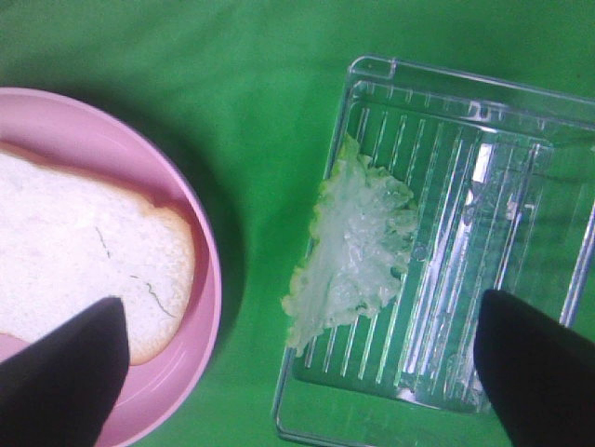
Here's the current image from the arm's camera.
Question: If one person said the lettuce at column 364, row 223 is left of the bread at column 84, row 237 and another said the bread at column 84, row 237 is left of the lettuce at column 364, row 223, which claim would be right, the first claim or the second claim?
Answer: The second claim.

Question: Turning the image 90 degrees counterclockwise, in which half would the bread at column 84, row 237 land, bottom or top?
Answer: Bottom.

